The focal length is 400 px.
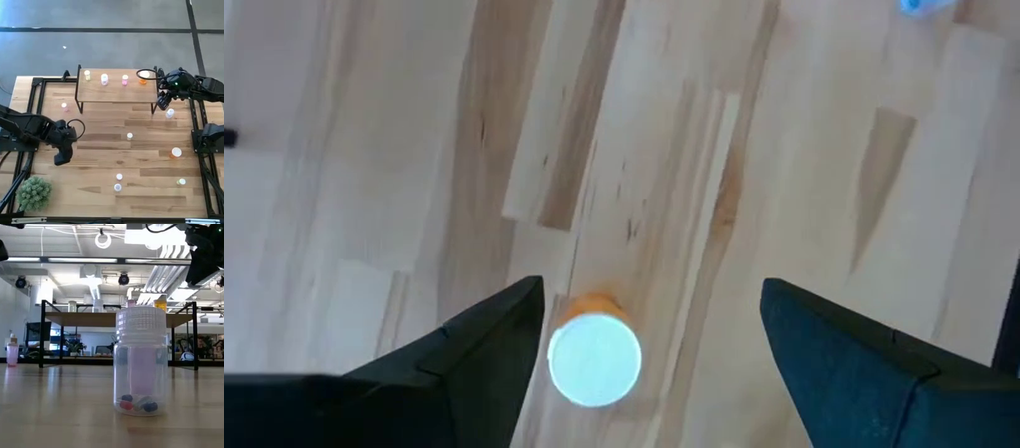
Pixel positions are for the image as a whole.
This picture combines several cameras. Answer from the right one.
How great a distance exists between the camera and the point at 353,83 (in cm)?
24.2

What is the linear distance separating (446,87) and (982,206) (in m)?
0.377

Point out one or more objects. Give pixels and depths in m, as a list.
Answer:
- orange bottle [594,352]: 0.199 m

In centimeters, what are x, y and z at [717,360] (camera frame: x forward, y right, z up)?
(27.2, 6.3, -9.0)

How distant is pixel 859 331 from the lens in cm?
7.5

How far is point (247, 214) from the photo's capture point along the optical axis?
0.239 meters

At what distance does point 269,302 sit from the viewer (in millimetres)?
242

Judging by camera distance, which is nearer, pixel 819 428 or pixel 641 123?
pixel 819 428

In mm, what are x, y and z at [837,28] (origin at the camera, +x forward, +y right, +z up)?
(271, 145, 135)

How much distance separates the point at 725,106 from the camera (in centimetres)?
26.6

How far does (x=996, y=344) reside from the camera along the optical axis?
11.52 inches

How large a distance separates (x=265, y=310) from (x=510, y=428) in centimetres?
25.2

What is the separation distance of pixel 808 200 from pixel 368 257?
11.33 inches

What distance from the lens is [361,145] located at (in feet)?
0.801

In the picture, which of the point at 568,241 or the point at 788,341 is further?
the point at 568,241

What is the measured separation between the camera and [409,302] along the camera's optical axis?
25.1 cm

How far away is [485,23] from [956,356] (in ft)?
0.901

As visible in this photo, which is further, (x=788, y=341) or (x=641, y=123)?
(x=641, y=123)
